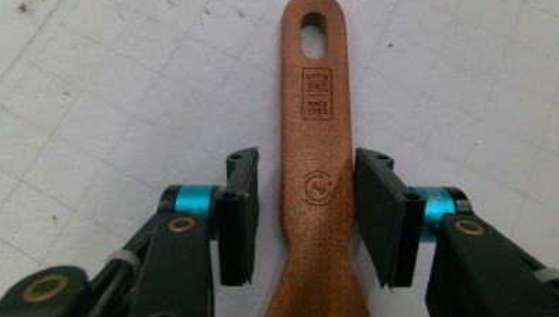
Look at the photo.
Operator: What's the camera's distance to the point at (109, 166) (cm)?
Robot: 11.1cm
Operator: In this picture, how far from the camera is the handle at (317, 117) (cm)?
Robot: 10.9cm
Operator: Between the point at (482, 78) and the point at (494, 241), which is nearer the lens?
Robot: the point at (494, 241)
Operator: From where this photo was taken, how far away is the point at (413, 307) (cm)?
Robot: 10.3cm
Operator: Determine the distance from the point at (482, 78) to the handle at (317, 117). Use cm.
Robot: 7.1cm
Operator: Work out how far the point at (220, 24) is from the camera's viewpoint. Use cm.
Robot: 12.5cm
